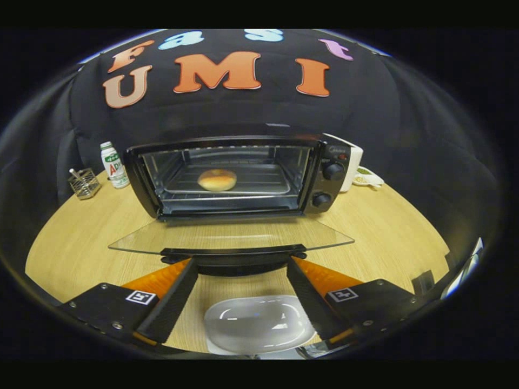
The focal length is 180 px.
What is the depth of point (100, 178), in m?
0.624
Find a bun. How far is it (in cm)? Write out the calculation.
Pixel: (218, 180)
Edges: (197, 180), (236, 180)
Size in pixels = 236 - 197 = 39 px
Physical size ≈ 7.9 cm
Distance from the camera = focal length · physical size / size in pixels = 180 · 7.9 / 39 = 36.5 cm
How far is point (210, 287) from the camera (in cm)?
23.0
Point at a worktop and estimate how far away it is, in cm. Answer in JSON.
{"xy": [96, 232], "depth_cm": 32.2}
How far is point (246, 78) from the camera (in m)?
0.573
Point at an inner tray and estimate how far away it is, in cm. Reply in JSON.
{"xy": [269, 187], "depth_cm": 34.1}
